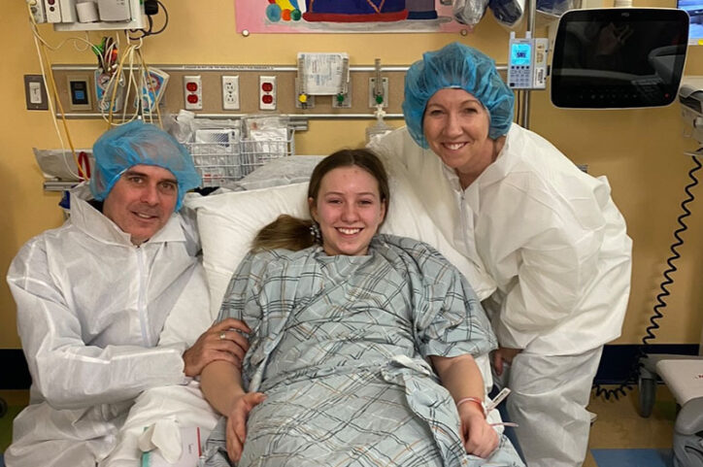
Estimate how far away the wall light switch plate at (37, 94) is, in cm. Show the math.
Edge pixels: (34, 74), (37, 110)
Actual size ≈ 14.2 cm
Size in pixels = √((37 - 34)² + (110 - 74)²) = 36 px
Focal length ≈ 670 px
Distance from the camera = focal length · actual size / size in pixels = 670 · 14.2 / 36 = 264.3 cm
